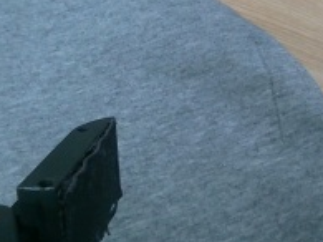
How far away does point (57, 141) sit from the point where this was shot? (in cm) 14.0 centimetres
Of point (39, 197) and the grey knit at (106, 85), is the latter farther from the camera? yes
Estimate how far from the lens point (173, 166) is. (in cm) 13.3 centimetres
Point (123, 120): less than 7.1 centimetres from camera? no
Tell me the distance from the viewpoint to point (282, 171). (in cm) 12.8 centimetres
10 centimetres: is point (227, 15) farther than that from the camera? yes
